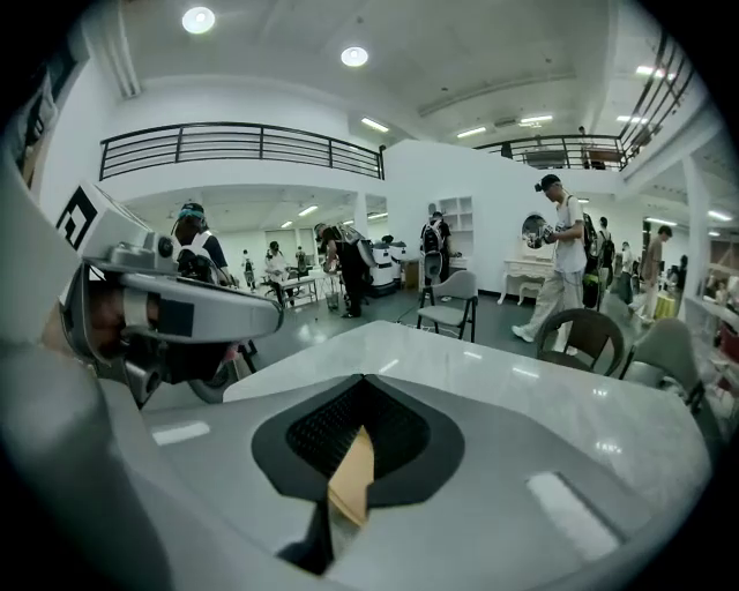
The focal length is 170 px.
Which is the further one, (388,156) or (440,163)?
(388,156)

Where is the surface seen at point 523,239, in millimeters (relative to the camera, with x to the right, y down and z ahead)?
(2544, -817, 2203)

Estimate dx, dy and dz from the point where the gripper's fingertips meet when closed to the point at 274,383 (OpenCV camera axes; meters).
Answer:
(-0.233, 0.192, 0.288)

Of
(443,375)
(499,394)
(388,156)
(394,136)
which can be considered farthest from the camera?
(394,136)

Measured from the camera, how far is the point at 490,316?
6.926 feet

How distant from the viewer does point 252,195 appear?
2.963 metres

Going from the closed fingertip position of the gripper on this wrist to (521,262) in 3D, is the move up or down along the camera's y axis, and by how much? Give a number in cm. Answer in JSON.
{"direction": "up", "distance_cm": 47.5}

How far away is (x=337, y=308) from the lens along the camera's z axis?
9.661ft

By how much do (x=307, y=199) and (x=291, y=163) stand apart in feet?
3.908

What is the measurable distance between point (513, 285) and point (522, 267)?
37.8 cm

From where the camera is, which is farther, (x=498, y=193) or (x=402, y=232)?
(x=402, y=232)

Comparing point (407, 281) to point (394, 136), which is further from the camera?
point (394, 136)

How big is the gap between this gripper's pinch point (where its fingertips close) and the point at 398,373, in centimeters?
36.4

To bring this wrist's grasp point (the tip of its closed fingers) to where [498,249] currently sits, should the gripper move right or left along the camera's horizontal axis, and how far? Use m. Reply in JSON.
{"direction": "right", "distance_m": 2.244}

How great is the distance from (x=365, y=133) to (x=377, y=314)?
5828 mm

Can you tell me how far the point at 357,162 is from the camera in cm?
374.4

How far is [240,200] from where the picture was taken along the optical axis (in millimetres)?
3059

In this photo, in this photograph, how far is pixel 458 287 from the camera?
1.500 m

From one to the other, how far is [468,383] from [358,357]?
12.01 inches

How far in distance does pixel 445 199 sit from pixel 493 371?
342.5cm

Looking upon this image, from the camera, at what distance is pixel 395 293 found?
3444mm

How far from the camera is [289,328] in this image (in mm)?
2328

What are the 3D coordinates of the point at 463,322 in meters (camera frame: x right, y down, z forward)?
(0.737, 0.247, 1.212)

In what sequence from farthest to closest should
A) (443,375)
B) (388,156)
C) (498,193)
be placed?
1. (388,156)
2. (498,193)
3. (443,375)

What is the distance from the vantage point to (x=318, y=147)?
9.980ft

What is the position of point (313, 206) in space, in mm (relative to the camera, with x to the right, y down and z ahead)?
(-1454, -2323, 4456)

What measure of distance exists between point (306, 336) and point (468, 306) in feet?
5.914
